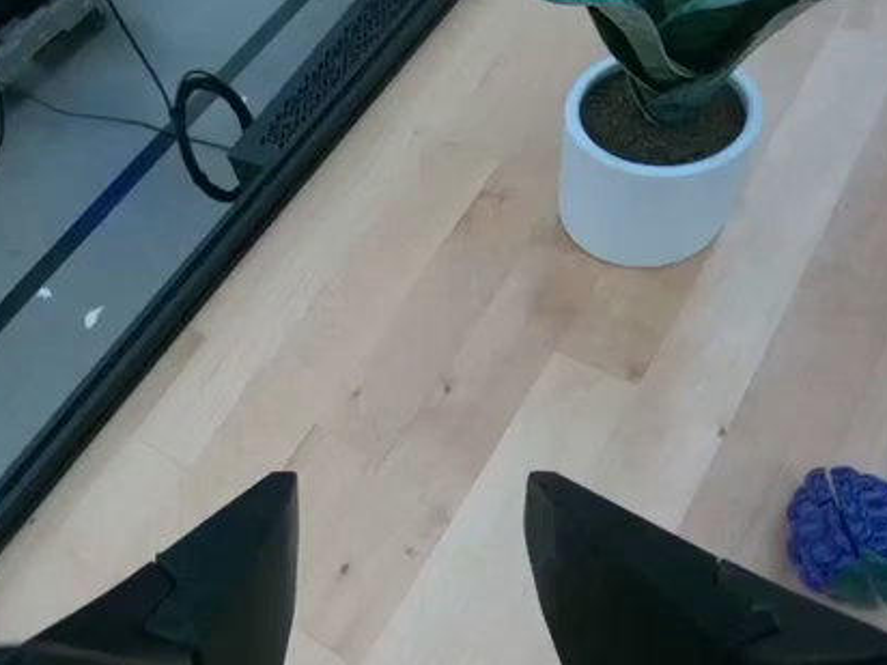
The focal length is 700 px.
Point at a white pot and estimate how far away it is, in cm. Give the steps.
Pixel: (642, 211)
Edge pixels: (562, 156), (747, 175)
Apparent size = sqrt((747 - 562)^2 + (175 - 156)^2) = 186 px
Real size ≈ 9.1 cm
Distance = focal length * real size / apparent size = 700 * 9.1 / 186 = 34.2 cm
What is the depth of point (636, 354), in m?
0.37
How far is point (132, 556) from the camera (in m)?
0.38
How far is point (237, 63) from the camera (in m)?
2.00
